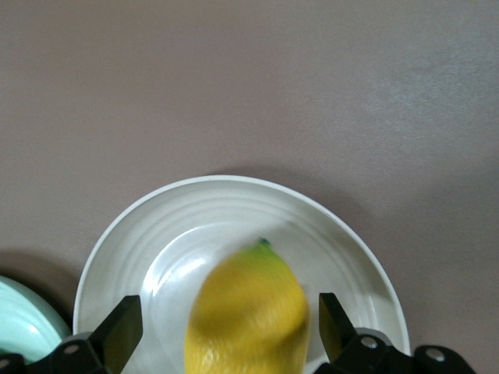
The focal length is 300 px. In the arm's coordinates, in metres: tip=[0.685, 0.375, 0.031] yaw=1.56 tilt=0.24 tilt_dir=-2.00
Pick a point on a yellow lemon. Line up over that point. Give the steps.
Yellow lemon: pixel (248, 312)
Spot straight below the gripper: (231, 298)
Error right in the picture ≈ 0.014 m
Error up in the picture ≈ 0.002 m
Picture right, in the arm's axes = (cos(yaw), sin(yaw)) = (cos(1.56), sin(1.56)) = (0.011, 1.000)
Picture up, in the arm's axes = (-sin(yaw), cos(yaw)) = (-1.000, 0.011)
Move = error right × picture right + error up × picture up = 0.014 × (0.011, 1.000) + 0.002 × (-1.000, 0.011) = (-0.002, 0.014) m
New position = tip + move = (0.685, 0.375) + (-0.002, 0.014) = (0.683, 0.389) m
Length of the move = √((-0.002)² + 0.014²) = 0.014 m
Lined up already (within 0.02 m)? 0.014 < 0.02, so yes
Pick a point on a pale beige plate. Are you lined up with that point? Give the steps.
Pale beige plate: pixel (205, 228)
Spot straight below the gripper: (231, 298)
Error right in the picture ≈ -0.021 m
Error up in the picture ≈ 0.035 m
Picture right, in the arm's axes = (cos(yaw), sin(yaw)) = (cos(1.56), sin(1.56)) = (0.011, 1.000)
Picture up, in the arm's axes = (-sin(yaw), cos(yaw)) = (-1.000, 0.011)
Move = error right × picture right + error up × picture up = -0.021 × (0.011, 1.000) + 0.035 × (-1.000, 0.011) = (-0.035, -0.021) m
New position = tip + move = (0.685, 0.375) + (-0.035, -0.021) = (0.650, 0.354) m
Length of the move = √((-0.035)² + (-0.021)²) = 0.041 m
Lined up (within 0.02 m)? 0.041 ≥ 0.02, so no
